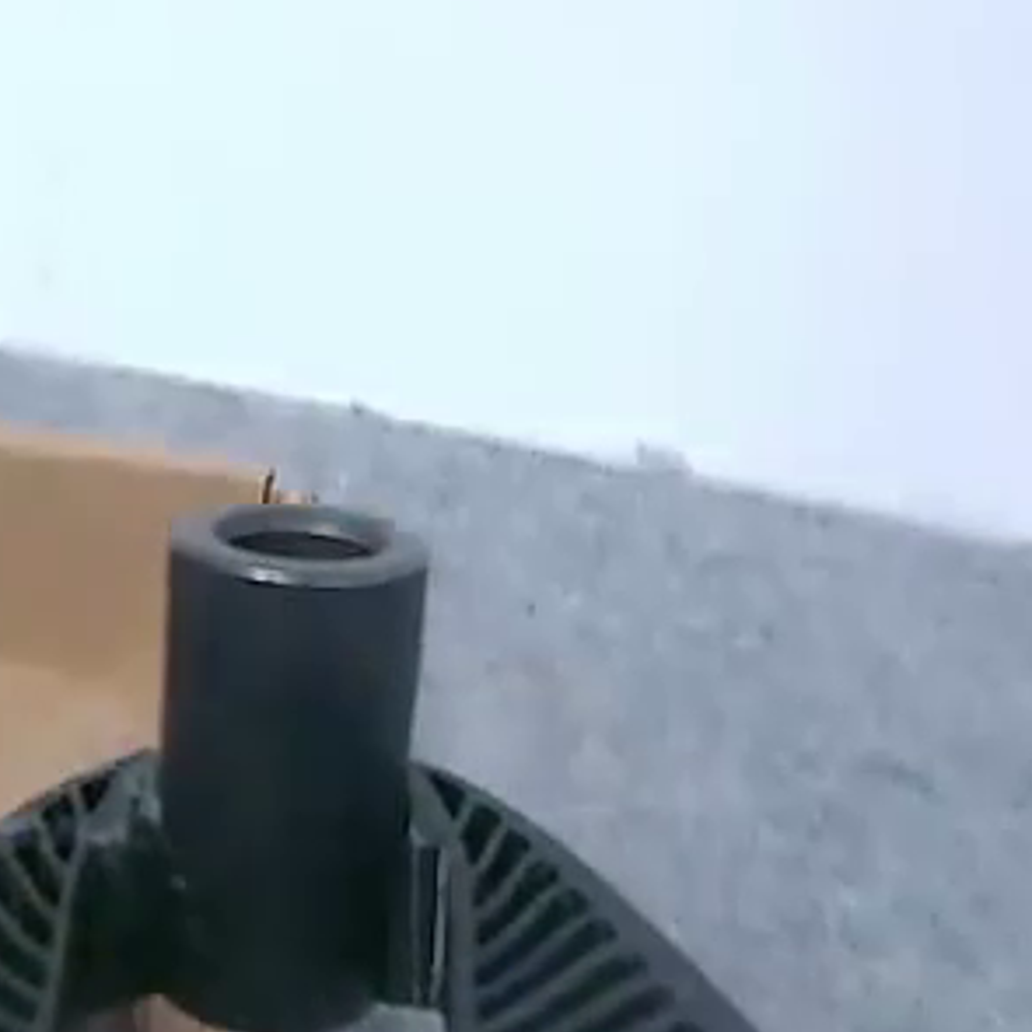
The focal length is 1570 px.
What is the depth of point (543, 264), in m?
0.348
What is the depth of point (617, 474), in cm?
35.7
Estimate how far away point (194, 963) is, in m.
0.114
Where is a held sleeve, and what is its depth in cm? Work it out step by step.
Location: (288, 722)
Edges: (158, 765), (407, 773)
Size in pixels = √((407 - 158)² + (773 - 765)²) = 249 px
Physical size ≈ 1.8 cm
Distance = focal length × physical size / size in pixels = 1570 × 1.8 / 249 = 11.3 cm
